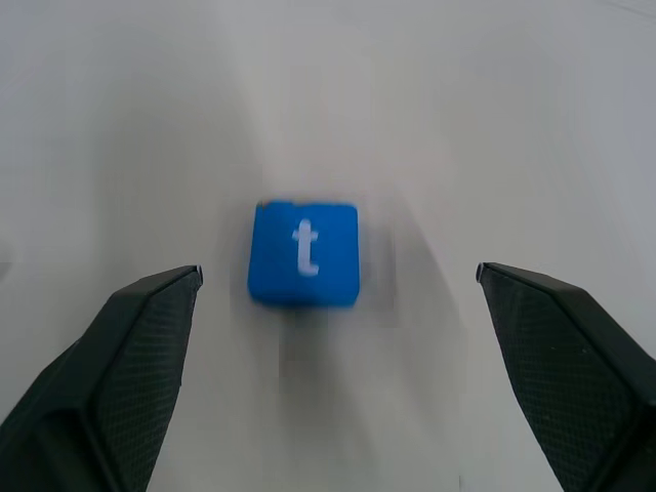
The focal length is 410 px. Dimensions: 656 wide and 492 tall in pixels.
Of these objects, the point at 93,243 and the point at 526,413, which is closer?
the point at 526,413

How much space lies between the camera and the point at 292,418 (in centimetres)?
11.3

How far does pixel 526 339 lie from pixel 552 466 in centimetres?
2.3

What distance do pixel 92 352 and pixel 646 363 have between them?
0.085m

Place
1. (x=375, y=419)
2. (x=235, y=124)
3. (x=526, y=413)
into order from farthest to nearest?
(x=235, y=124) → (x=375, y=419) → (x=526, y=413)

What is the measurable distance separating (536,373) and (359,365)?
2.11 inches

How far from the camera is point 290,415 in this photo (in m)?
0.113

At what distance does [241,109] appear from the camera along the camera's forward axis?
0.163 m

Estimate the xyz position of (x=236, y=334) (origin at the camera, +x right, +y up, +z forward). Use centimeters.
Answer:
(-2.6, -2.7, 12.1)

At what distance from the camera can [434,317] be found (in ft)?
0.412

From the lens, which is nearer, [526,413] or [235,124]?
[526,413]

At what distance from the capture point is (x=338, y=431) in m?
0.113

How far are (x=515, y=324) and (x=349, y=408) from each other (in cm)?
5.3

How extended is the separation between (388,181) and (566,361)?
0.301 ft

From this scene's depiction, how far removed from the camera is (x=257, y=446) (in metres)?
0.109

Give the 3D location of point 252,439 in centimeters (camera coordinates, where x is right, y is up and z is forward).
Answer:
(-1.9, -5.3, 10.9)

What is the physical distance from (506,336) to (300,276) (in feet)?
0.181

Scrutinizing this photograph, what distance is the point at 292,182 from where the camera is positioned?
14.7 cm

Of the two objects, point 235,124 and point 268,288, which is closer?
point 268,288

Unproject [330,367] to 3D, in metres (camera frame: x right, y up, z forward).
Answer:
(0.002, -0.036, 0.119)

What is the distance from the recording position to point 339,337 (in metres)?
0.123

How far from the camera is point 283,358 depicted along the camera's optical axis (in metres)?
0.120

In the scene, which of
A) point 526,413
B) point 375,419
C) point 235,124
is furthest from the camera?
point 235,124
